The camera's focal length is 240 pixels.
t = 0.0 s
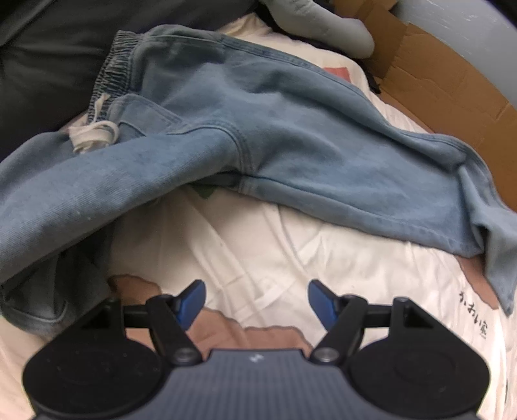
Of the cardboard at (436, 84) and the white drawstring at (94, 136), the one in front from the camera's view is the white drawstring.
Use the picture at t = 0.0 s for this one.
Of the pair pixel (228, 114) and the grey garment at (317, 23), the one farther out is the grey garment at (317, 23).
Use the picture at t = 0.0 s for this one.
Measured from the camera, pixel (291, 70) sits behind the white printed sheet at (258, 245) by 7.8 centimetres.
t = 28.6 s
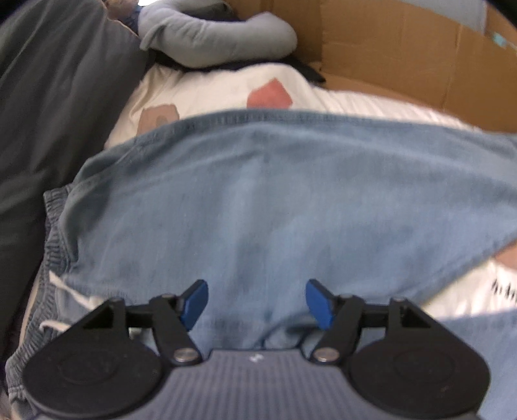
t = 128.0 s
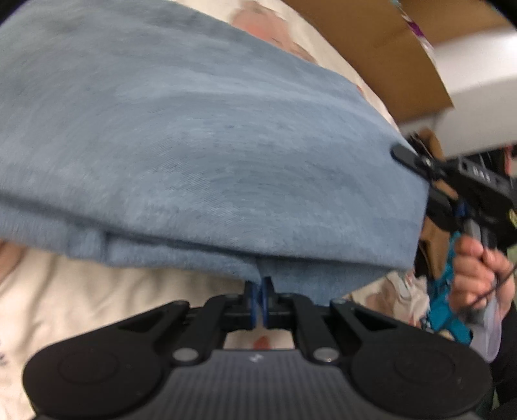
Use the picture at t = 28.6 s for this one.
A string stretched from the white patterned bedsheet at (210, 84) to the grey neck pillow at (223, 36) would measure 8.4 centimetres.
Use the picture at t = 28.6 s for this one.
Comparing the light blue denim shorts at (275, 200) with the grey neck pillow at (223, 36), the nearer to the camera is the light blue denim shorts.
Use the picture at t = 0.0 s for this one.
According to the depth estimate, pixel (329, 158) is 26.9 centimetres from the camera.
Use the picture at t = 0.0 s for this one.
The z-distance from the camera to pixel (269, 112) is 23.7 centimetres.
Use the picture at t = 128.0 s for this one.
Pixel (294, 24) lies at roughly 35.5 centimetres from the camera.
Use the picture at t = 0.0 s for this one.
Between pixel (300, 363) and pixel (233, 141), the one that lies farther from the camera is pixel (233, 141).
